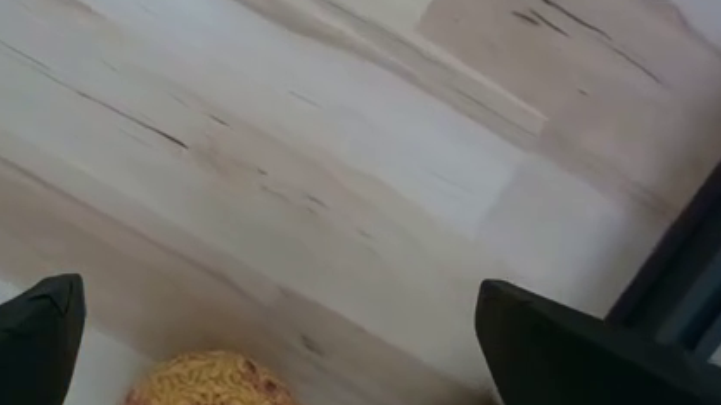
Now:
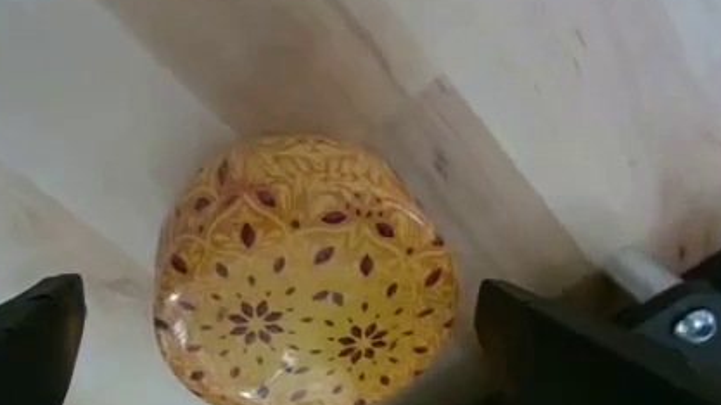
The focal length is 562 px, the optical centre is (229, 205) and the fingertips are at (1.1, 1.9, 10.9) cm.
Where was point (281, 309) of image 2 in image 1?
out of view
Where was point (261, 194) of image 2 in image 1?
out of view
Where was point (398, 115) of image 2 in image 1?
[260, 316]
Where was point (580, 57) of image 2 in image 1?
[374, 246]
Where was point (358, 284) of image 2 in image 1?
out of view
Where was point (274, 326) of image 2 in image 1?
out of view
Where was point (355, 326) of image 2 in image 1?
out of view
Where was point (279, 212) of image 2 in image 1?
out of view
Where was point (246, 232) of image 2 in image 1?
out of view
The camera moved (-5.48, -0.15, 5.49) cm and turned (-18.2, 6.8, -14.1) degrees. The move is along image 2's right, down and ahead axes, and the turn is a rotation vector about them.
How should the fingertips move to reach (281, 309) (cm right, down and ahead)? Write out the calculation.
Same point in image 1: out of view, so can't triangulate
Depth by eye ≈ 10.9 cm
Right of the camera = (x - centre x) * depth / focal length = (281 - 229) * 10.9 / 562 = 1.0 cm
Down from the camera = (y - centre y) * depth / focal length = (309 - 205) * 10.9 / 562 = 2.0 cm
From the fingertips = (right, down, depth) - fingertips = (1.0, 2.0, 10.9) - (1.1, 1.9, 10.9) = (-0.1, 0.1, 0.0) cm
Between the fingers? yes
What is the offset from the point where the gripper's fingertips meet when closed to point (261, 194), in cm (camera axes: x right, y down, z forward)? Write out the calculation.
Same point in image 1: out of view, so can't triangulate
Depth by eye ≈ 10.2 cm
Right of the camera = (x - centre x) * depth / focal length = (261 - 229) * 10.2 / 562 = 0.6 cm
Down from the camera = (y - centre y) * depth / focal length = (194 - 205) * 10.2 / 562 = -0.2 cm
From the fingertips = (right, down, depth) - fingertips = (0.6, -0.2, 10.2) - (1.1, 1.9, 10.9) = (-0.5, -2.1, -0.7) cm
Between the fingers? no
